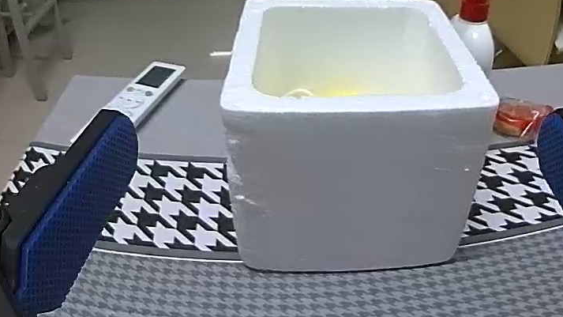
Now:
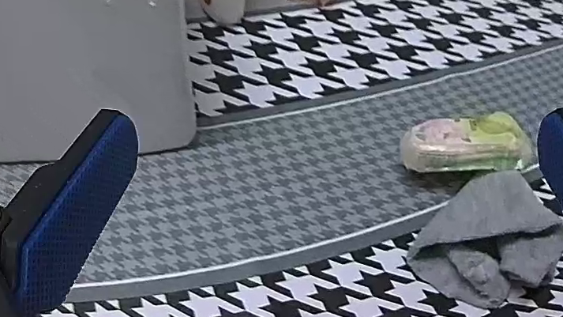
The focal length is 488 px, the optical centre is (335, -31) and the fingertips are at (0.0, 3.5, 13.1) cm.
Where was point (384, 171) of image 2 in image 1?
out of view
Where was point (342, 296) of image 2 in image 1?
out of view
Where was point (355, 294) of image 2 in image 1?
out of view
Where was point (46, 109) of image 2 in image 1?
[352, 237]
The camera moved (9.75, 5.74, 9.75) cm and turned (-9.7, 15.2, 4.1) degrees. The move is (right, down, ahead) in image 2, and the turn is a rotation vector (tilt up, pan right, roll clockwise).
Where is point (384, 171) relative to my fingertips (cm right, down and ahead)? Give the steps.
In image 1: out of view, so can't triangulate
Depth ≈ 27.0 cm
Right of the camera ≈ 2.9 cm
Down from the camera ≈ 11.9 cm
Offset = (right, down, depth) − fingertips = (2.9, 11.9, 27.0) − (0.0, 3.5, 13.1) = (2.9, 8.4, 13.9) cm
Between the fingers? no
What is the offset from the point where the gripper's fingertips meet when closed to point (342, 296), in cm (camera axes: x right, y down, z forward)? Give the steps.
In image 1: out of view, so can't triangulate
Depth ≈ 19.4 cm
Right of the camera ≈ 0.3 cm
Down from the camera ≈ 15.5 cm
Offset = (right, down, depth) − fingertips = (0.3, 15.5, 19.4) − (0.0, 3.5, 13.1) = (0.3, 12.0, 6.3) cm
Between the fingers? no
